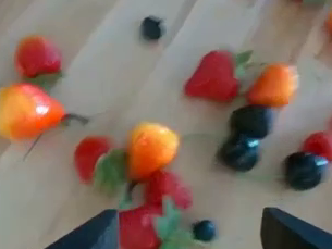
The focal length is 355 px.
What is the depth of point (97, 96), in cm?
21.9
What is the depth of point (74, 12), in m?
0.23
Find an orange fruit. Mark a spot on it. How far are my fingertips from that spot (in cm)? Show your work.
Where the fingertips would meet: at (198, 230), depth ≈ 10.9 cm
Orange fruit: at (151, 146), depth ≈ 19.3 cm
Forward = object depth - fingertip depth = 19.3 - 10.9 = 8.4 cm
Right of the fingertips ≈ -1.7 cm
Down from the fingertips ≈ -3.1 cm
Total distance = √(forward² + right² + down²) = √(8.4² + (-1.7)² + (-3.1)²) = 9.1 cm
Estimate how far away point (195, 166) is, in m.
0.22
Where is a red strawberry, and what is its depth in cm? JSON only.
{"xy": [144, 235], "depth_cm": 17.6}
